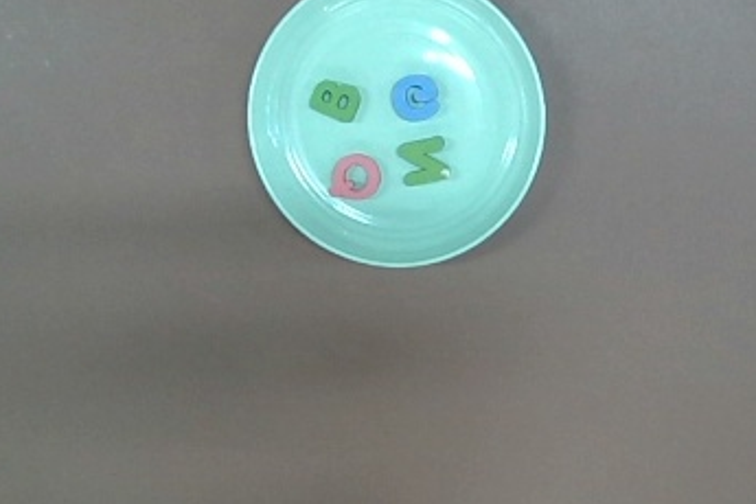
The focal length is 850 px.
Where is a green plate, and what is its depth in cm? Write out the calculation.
Pixel: (395, 101)
Endpoints: (290, 12), (501, 222)
Size in pixels = √((501 - 290)² + (222 - 12)²) = 298 px
Actual size ≈ 19.8 cm
Distance = focal length × actual size / size in pixels = 850 × 19.8 / 298 = 56.5 cm
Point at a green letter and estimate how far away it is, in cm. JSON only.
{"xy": [415, 152], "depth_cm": 58.9}
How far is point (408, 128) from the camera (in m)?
0.586
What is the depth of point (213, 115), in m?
0.592
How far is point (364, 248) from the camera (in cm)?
58.7
